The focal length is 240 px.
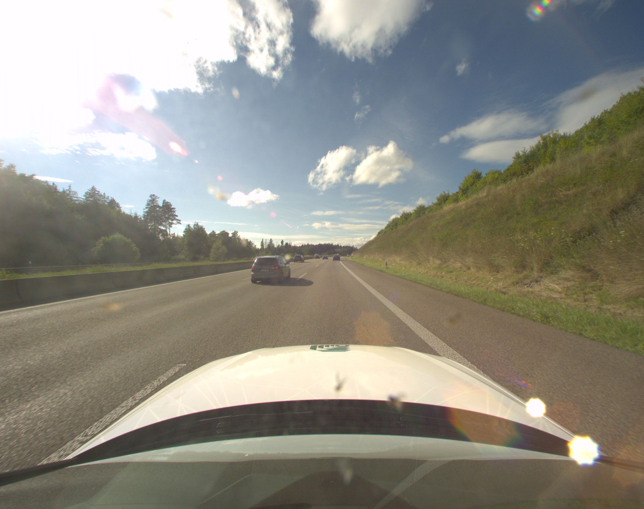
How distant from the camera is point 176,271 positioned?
54.5 feet

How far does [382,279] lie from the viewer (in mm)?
15076

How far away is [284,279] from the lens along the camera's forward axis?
47.8ft

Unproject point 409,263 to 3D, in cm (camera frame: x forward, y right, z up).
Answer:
(2598, 891, -107)

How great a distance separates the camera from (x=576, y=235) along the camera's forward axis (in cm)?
1035

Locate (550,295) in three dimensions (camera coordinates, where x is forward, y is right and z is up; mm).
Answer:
(8117, 7538, -1404)

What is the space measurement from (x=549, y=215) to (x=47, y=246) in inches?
2477

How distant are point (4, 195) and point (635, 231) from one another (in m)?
63.5

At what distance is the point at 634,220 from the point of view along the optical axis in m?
8.15

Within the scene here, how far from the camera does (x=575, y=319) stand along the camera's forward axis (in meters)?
5.18

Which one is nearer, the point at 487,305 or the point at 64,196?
the point at 487,305

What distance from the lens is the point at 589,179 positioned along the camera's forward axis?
1376 centimetres

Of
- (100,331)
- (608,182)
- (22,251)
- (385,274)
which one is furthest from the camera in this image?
(22,251)

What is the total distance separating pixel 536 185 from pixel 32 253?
58810mm

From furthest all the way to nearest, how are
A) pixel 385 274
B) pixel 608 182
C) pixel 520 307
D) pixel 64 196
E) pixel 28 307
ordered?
pixel 64 196 → pixel 385 274 → pixel 608 182 → pixel 28 307 → pixel 520 307

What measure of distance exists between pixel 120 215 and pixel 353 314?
89.8 meters

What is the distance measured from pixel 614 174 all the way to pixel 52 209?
7054 centimetres

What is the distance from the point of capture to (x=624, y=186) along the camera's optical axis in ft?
34.8

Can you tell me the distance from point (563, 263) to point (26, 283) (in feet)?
62.1

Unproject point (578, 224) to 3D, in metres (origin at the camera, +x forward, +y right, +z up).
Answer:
(10.45, 10.92, 1.25)

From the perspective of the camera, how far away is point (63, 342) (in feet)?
14.6

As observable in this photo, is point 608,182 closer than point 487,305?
No

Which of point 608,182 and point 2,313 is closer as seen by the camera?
point 2,313
